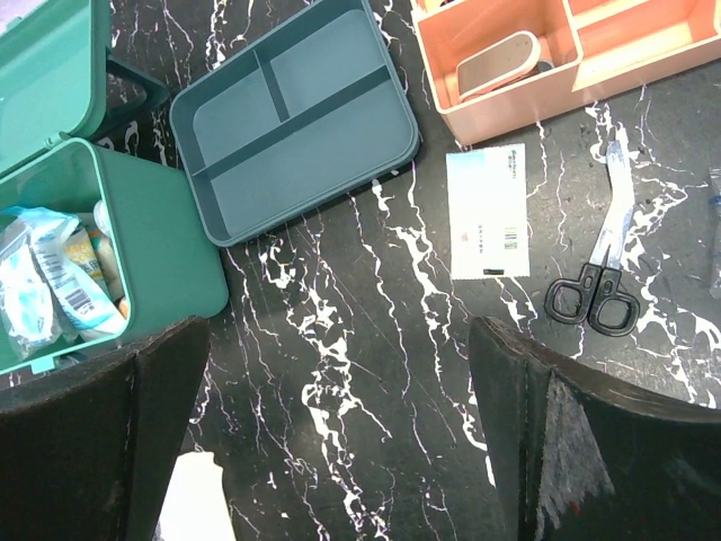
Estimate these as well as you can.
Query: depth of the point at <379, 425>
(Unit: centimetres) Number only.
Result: 38.6
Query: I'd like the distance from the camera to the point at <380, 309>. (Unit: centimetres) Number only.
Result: 38.3
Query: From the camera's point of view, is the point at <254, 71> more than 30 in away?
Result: no
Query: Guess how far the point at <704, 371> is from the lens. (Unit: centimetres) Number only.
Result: 30.0
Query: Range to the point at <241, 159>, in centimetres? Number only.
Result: 42.1
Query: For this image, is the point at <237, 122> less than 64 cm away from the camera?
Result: yes
